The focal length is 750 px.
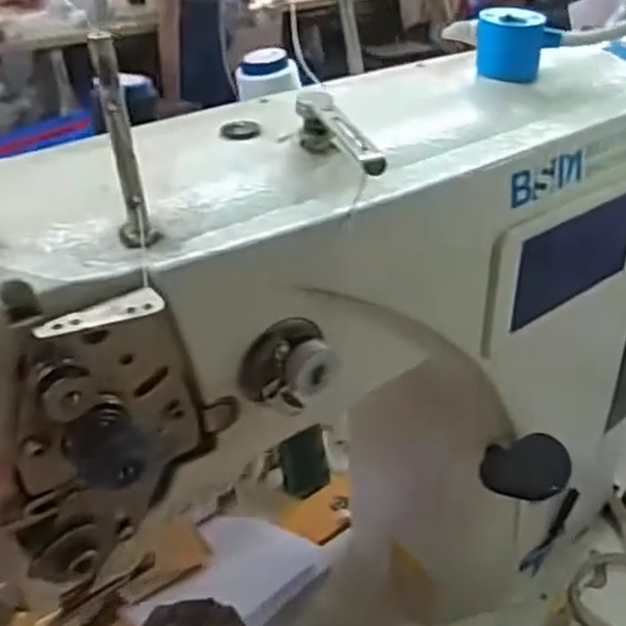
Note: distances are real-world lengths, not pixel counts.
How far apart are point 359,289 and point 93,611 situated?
1.352ft

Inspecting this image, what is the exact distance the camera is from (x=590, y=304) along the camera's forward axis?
0.640 m

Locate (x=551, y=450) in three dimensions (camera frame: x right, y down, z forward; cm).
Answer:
(15.4, 8.9, 46.3)

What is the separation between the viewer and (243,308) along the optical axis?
1.023 ft

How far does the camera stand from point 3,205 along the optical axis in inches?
11.77

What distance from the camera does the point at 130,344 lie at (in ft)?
0.916

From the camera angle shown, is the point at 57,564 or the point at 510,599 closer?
the point at 57,564

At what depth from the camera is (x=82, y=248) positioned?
0.919 feet

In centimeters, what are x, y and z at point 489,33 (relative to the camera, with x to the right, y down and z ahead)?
(9.7, -15.3, 39.5)

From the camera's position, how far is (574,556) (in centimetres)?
62.8

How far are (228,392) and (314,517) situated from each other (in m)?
0.399

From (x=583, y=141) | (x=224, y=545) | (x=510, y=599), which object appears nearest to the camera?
(x=583, y=141)

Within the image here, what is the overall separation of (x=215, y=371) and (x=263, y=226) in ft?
0.201

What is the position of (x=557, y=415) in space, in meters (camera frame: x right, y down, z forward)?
(0.227, 0.095, 0.666)

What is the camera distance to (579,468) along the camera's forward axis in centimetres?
65.9

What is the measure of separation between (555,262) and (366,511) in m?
0.304

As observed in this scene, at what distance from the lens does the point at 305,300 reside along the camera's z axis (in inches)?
12.85

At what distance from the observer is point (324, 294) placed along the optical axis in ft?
1.077

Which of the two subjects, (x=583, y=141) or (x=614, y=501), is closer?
(x=583, y=141)

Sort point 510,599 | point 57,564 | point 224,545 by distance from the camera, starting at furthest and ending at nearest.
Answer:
1. point 224,545
2. point 510,599
3. point 57,564

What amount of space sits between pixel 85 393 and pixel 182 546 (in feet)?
1.359

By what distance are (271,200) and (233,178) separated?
0.89 inches

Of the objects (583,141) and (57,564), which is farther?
(583,141)
